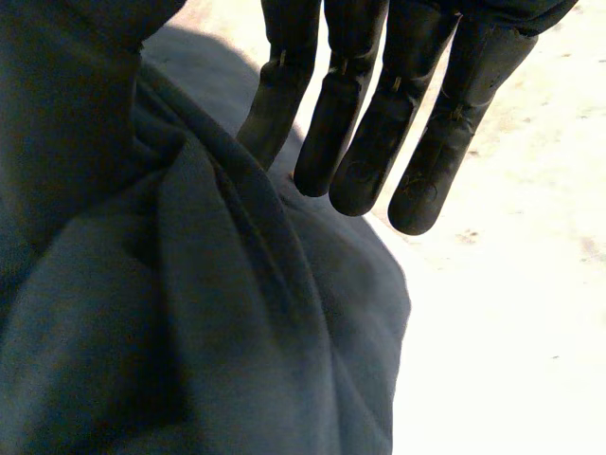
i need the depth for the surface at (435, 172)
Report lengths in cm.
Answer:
approx. 11.6 cm
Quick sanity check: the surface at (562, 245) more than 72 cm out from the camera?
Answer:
nope
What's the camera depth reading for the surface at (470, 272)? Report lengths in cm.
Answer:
approx. 55.4 cm
